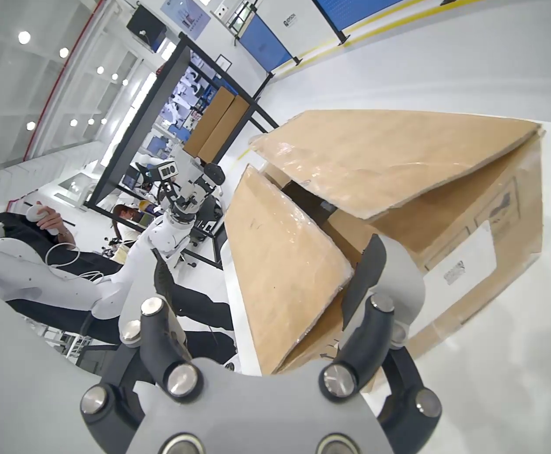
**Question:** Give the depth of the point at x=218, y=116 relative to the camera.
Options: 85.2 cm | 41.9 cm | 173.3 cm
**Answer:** 85.2 cm

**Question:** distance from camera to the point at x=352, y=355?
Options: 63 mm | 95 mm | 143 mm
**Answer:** 63 mm

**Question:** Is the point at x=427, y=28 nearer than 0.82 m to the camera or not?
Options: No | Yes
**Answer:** No

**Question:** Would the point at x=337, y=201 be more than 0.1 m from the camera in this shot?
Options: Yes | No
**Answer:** Yes

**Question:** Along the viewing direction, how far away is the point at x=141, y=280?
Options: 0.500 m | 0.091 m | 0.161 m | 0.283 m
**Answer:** 0.091 m

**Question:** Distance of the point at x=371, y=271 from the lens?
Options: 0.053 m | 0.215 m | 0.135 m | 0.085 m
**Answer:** 0.085 m

